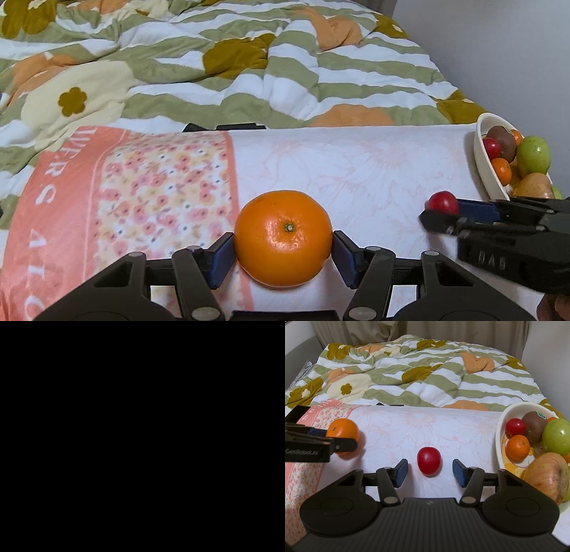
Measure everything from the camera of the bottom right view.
The straight-line distance between the cream bowl at (498, 434) and the small red tomato-like fruit at (429, 460) is 9.3 cm.
The physical width of the small red tomato-like fruit at (429, 460) comes out to 2.9 cm.
Of the rumpled flowered quilt at (427, 379) and the small red tomato-like fruit at (429, 460), the more distant from the viewpoint is the rumpled flowered quilt.
The z-distance from the camera to the cream bowl at (498, 434) is 15.3 cm.
